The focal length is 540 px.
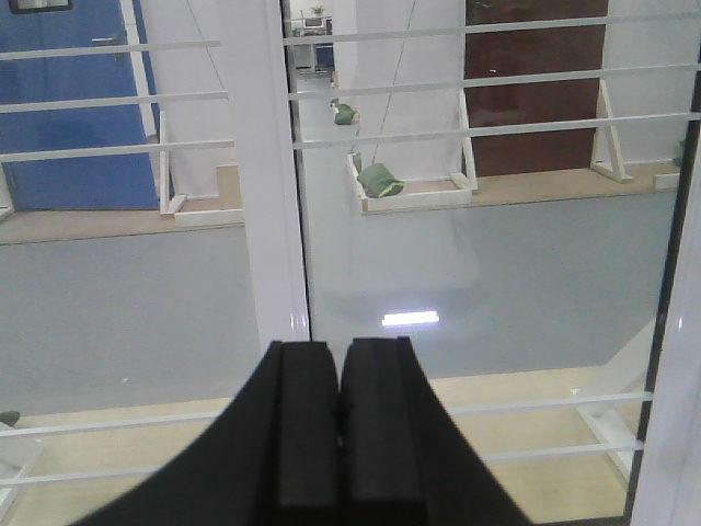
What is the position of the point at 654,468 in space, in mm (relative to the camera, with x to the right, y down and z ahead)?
(502, 363, 876)

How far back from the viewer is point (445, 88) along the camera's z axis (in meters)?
0.65

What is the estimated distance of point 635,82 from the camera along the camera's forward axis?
26.51 inches

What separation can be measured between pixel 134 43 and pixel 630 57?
591mm

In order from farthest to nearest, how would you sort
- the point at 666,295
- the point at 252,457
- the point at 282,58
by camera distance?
1. the point at 666,295
2. the point at 282,58
3. the point at 252,457

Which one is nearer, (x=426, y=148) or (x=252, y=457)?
(x=252, y=457)

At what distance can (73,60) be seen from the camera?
25.95 inches

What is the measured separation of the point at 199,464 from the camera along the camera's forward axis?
7.5 centimetres

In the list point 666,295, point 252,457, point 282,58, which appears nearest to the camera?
point 252,457

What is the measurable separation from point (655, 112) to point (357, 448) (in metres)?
0.75

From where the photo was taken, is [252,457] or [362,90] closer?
[252,457]

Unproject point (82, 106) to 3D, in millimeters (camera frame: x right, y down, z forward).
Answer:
(-311, -163, 660)

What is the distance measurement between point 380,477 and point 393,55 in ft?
2.02

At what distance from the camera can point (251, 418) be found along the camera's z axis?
0.09m

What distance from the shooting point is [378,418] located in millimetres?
87

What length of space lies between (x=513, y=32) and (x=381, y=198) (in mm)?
248

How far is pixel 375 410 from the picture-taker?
8.9 centimetres

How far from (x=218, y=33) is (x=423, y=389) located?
587 mm

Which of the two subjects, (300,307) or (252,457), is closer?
(252,457)

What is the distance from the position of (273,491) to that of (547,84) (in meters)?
0.69

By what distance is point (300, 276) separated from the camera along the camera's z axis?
0.70 metres

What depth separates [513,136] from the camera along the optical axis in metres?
0.68

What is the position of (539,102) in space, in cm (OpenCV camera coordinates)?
(24.5, -17.1, 67.2)
